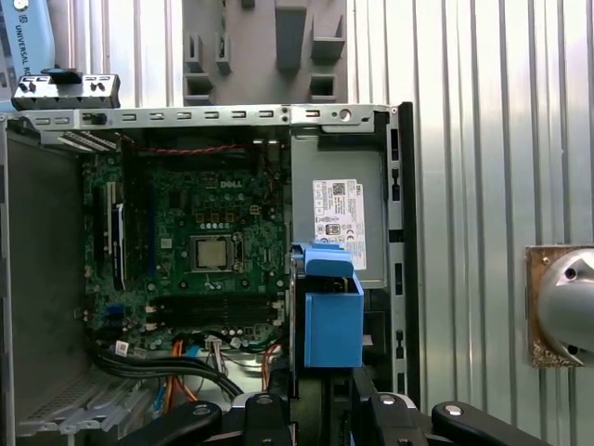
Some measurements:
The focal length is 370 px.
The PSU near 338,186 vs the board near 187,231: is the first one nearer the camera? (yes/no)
yes
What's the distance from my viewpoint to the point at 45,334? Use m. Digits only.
0.370
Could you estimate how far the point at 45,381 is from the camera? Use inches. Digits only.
14.4
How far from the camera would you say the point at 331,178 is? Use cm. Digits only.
31.3
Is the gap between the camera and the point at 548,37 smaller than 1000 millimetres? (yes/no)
yes
